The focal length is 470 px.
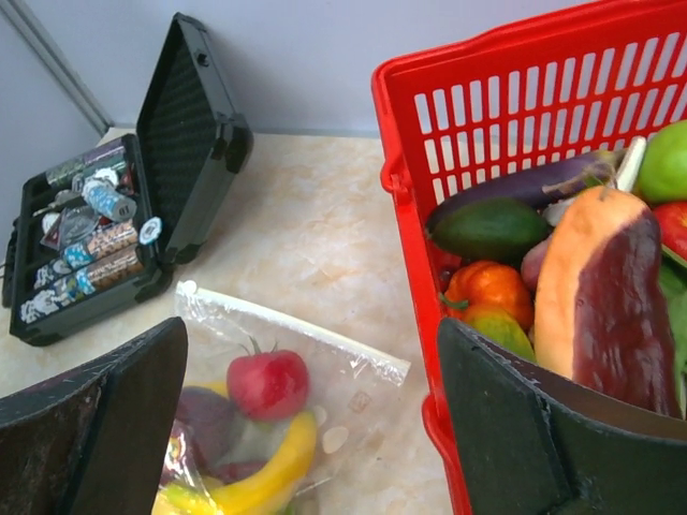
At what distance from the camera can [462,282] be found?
42.9 cm

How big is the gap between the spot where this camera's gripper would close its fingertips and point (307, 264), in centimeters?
45.2

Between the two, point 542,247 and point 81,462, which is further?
point 542,247

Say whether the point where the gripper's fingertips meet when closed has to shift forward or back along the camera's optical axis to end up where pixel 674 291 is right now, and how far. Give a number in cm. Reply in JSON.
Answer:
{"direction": "forward", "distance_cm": 18.2}

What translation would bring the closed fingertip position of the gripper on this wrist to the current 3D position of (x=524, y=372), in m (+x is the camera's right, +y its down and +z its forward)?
(0.048, 0.003, -0.049)

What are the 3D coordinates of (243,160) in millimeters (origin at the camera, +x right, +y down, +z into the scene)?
(-111, -107, 509)

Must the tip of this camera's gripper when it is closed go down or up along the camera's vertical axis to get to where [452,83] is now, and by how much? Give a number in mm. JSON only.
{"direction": "up", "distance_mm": 172}

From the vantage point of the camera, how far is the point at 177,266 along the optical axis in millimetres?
645

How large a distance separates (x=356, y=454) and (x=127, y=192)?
49.3 centimetres

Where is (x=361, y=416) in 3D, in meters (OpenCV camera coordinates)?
(0.018, 0.161, 0.470)

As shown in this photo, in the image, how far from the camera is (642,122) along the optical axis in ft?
1.51

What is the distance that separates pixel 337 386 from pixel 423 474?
112 millimetres

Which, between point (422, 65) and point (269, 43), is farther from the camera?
point (269, 43)

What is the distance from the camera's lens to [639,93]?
43.4 centimetres

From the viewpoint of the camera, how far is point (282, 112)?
2.534 feet

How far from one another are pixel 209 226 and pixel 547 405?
1.719 feet

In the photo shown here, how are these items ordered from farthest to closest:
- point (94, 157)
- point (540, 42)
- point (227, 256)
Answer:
point (94, 157)
point (227, 256)
point (540, 42)

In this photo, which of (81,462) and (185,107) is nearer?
(81,462)

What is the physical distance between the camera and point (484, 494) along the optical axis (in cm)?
10.7

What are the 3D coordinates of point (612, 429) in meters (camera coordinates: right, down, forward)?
(0.038, 0.024, 0.066)

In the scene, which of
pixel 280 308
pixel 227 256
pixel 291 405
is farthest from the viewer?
pixel 227 256

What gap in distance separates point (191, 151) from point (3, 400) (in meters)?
0.57

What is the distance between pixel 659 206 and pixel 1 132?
944 millimetres

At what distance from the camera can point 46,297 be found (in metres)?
0.59

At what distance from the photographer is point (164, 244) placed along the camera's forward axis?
0.60 meters

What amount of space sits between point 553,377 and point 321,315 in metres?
0.46

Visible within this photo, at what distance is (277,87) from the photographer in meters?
0.73
